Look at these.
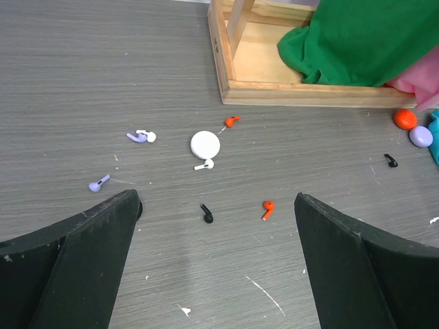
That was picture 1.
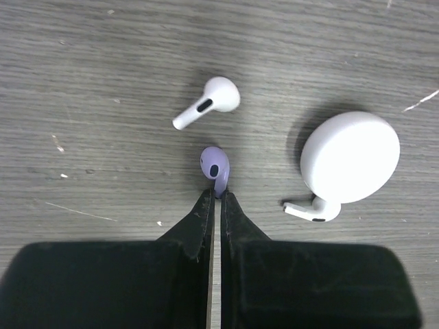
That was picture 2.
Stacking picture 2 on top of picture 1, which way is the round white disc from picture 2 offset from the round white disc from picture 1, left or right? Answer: Right
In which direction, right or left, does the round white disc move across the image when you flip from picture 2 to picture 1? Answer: Left
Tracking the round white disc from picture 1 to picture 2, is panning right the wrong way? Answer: No
